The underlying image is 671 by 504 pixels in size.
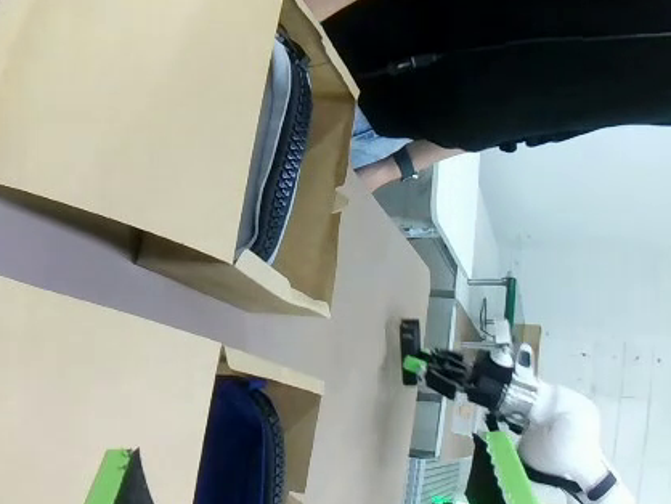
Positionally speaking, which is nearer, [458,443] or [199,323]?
[199,323]

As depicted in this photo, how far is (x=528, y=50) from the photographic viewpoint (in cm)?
64.3

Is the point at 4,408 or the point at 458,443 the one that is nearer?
the point at 4,408

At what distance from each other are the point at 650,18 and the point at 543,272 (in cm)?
339.8

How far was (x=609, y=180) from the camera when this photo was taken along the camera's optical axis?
10.158ft

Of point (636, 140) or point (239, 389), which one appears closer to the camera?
point (239, 389)

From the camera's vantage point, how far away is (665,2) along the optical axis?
0.534 metres

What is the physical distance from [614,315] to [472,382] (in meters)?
3.066

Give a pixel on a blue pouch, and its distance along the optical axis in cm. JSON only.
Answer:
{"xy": [238, 498], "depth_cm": 41.4}

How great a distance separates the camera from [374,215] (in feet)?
2.982

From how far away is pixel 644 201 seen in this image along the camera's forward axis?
3.173 m

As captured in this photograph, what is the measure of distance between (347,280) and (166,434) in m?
0.504

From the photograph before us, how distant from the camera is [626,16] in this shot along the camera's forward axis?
562 millimetres

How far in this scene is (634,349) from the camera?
11.268 ft

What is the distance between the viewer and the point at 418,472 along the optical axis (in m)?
2.019

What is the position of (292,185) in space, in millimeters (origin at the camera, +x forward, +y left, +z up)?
(463, 34, 53)

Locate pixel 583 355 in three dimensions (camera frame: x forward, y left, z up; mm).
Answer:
(3537, -1630, -650)

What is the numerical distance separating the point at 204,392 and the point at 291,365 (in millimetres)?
303

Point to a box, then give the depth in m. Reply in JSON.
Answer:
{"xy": [28, 434], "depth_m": 0.248}
